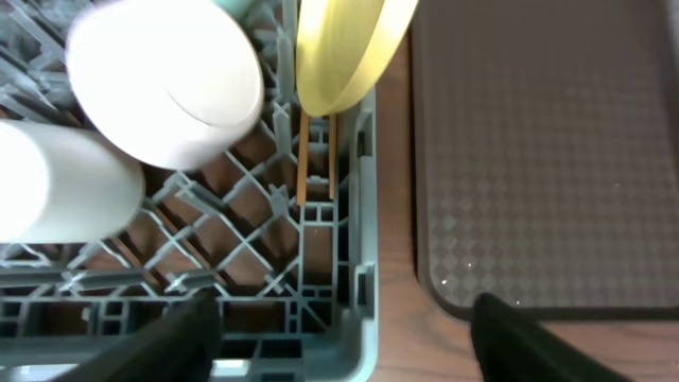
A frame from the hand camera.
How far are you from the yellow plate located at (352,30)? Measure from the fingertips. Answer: About 218 millimetres
